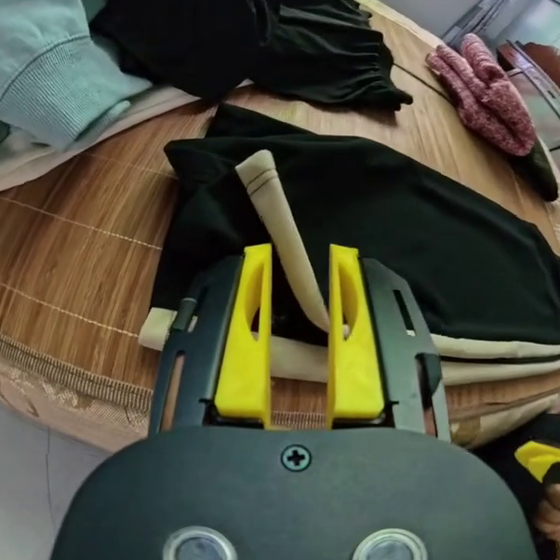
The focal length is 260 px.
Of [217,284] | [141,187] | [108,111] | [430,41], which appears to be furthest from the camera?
[430,41]

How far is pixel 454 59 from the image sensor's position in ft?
1.602

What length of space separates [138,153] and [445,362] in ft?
1.296

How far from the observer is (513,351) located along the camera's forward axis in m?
0.289

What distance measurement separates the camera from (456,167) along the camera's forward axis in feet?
1.391

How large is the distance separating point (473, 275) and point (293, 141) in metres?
0.306

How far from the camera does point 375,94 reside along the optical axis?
1.184 feet

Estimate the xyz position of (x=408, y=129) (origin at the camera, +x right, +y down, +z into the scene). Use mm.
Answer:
(241, -278, 405)

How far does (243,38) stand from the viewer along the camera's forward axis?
0.232 meters

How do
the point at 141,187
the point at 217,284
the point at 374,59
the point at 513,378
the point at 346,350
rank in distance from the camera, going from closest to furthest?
1. the point at 346,350
2. the point at 217,284
3. the point at 141,187
4. the point at 513,378
5. the point at 374,59

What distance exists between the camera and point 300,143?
26.1 centimetres

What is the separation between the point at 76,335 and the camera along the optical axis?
16.6 centimetres

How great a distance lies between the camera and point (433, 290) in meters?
0.278

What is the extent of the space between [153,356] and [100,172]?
7.05 inches

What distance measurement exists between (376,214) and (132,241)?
255 millimetres

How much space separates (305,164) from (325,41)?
0.270 meters

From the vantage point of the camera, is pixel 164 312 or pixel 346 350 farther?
pixel 164 312

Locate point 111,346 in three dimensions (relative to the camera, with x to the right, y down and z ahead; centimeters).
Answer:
(-12.7, 5.2, 17.4)

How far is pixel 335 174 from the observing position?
278 millimetres

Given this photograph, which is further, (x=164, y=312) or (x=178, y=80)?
(x=178, y=80)

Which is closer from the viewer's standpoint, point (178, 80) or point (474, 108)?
point (178, 80)

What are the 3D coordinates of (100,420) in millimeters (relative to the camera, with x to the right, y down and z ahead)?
(-138, 111, 161)

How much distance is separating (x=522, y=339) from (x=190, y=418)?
0.496 meters
